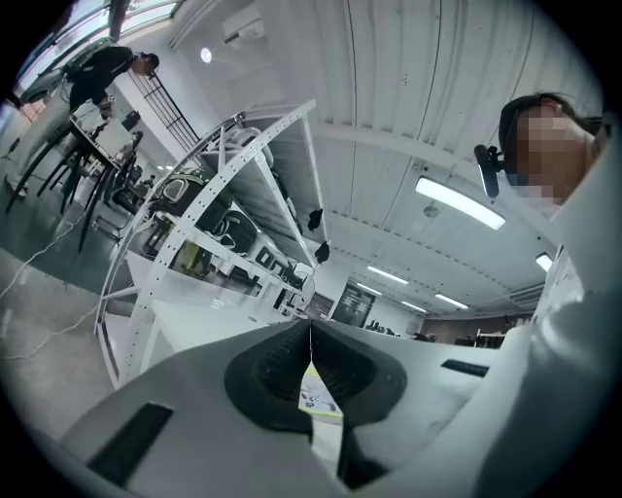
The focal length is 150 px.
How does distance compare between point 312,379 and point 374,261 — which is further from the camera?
point 374,261

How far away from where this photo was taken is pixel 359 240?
375.7cm

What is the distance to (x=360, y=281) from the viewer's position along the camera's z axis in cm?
479.2

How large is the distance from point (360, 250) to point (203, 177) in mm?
4214

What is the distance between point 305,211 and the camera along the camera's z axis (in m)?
1.664

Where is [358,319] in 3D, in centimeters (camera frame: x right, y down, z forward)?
(163.1, 240.6, 452.0)

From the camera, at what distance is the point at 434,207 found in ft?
4.593

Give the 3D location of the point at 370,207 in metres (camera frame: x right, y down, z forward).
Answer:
(1.132, -0.748, 2.553)

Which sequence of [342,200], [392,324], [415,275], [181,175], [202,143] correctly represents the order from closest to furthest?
[181,175] → [202,143] → [342,200] → [415,275] → [392,324]

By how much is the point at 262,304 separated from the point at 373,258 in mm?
3485

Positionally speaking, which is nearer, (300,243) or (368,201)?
(300,243)

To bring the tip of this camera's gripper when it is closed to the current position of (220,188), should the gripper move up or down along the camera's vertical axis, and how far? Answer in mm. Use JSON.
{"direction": "up", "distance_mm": 273}

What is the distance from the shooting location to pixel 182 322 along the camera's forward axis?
0.329 metres

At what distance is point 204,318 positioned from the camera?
1.450 feet

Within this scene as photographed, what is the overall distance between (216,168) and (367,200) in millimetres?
2343

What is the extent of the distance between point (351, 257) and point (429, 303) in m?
3.356

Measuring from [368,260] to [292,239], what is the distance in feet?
12.368

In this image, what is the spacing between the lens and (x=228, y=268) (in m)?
3.745

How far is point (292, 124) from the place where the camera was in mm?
744

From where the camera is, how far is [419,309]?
4.189 meters

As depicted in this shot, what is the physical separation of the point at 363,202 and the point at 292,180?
5.660ft

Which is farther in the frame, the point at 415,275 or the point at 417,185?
the point at 415,275

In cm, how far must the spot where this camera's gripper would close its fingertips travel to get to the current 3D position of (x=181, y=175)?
82.0

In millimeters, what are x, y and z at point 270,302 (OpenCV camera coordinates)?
(-633, 881, 2273)

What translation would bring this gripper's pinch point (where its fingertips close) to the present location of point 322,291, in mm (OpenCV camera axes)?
(437, 1478, 4946)

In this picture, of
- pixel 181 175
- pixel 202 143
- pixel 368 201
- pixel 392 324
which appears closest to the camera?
pixel 181 175

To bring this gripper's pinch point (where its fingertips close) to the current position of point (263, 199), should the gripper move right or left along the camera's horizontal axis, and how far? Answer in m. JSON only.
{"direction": "left", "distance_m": 0.321}
